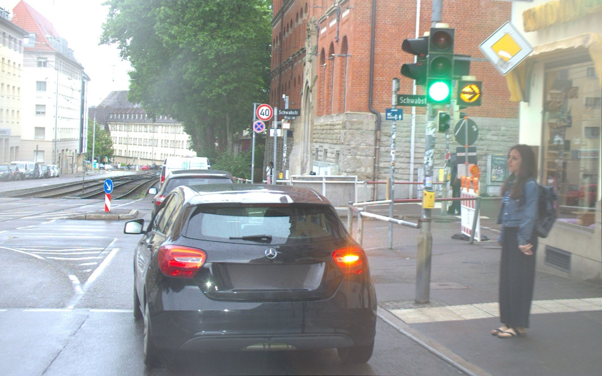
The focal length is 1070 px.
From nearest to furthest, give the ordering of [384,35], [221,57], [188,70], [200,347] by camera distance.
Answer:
[200,347] → [384,35] → [221,57] → [188,70]

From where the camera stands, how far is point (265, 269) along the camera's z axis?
7506 mm

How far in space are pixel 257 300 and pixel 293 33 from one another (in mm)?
72692

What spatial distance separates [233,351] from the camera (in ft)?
24.4

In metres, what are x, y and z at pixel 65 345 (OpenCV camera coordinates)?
(-2.02, 1.38, 9.27)

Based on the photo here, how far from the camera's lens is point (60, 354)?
882 cm

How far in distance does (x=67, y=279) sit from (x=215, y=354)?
25.4ft

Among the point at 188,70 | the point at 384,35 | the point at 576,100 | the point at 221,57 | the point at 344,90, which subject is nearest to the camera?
the point at 576,100

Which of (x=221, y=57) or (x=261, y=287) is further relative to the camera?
(x=221, y=57)

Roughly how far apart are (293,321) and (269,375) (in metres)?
0.69

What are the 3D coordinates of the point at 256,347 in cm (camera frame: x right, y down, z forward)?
(-29, 113, 748)

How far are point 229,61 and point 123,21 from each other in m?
7.80

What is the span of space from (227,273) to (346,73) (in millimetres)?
34803

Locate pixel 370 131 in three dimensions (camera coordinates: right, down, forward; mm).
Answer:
(2531, -1859, 37813)

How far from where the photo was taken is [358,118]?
37709 mm

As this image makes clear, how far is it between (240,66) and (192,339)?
55803 mm

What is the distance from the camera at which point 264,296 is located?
7.54m

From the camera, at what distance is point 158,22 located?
63969 millimetres

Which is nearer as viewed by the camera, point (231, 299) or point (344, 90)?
point (231, 299)

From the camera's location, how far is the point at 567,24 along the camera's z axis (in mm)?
14306

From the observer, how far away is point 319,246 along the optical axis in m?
7.61

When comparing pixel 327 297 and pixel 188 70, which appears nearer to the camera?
pixel 327 297

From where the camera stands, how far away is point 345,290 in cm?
768
